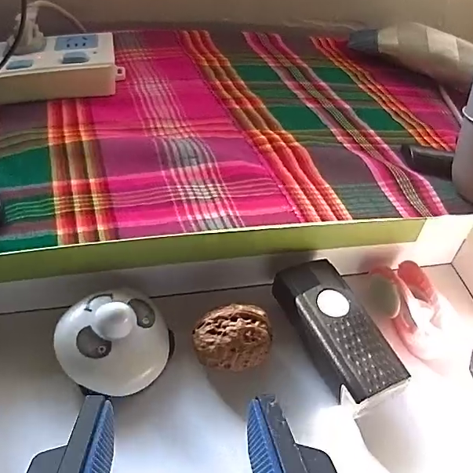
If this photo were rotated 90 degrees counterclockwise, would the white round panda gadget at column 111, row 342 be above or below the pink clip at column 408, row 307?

Below.

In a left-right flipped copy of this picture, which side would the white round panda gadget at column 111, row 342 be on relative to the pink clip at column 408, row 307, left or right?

Right.

